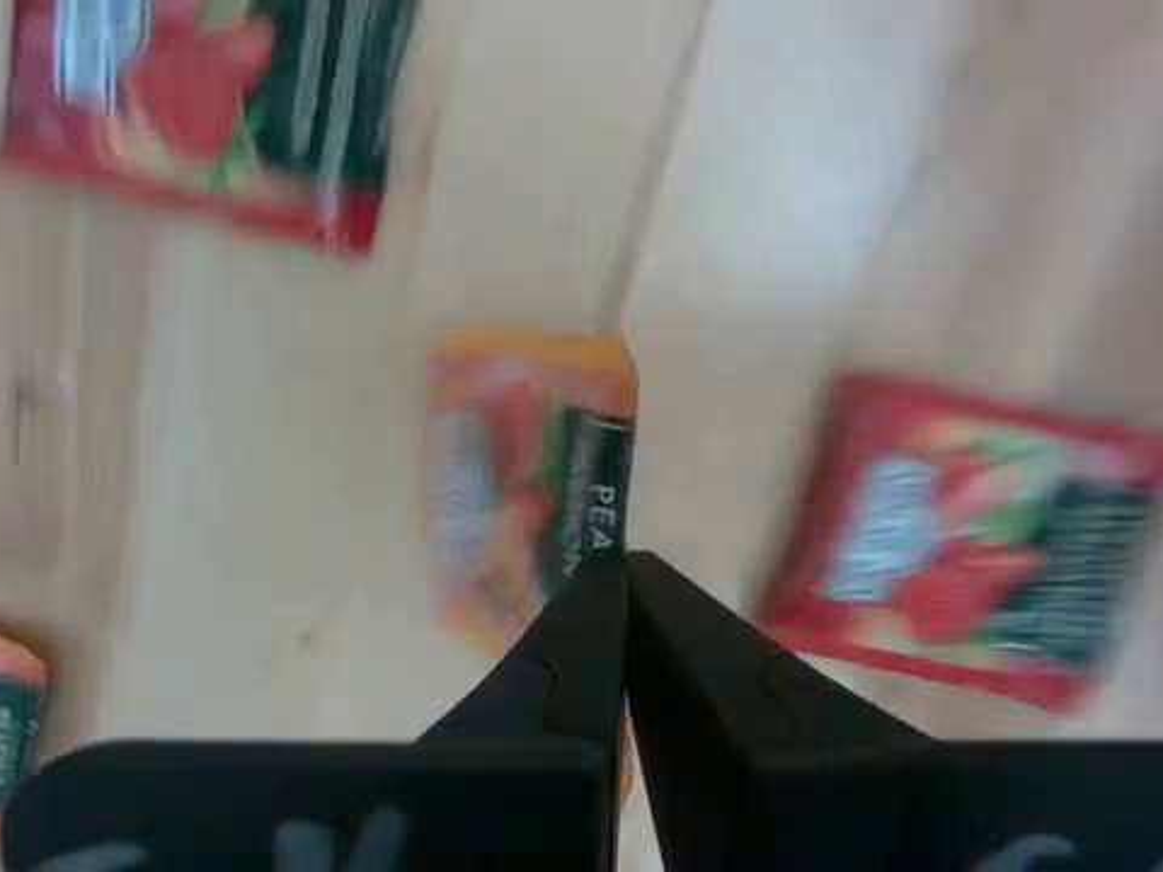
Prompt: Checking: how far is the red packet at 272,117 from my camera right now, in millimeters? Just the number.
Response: 146

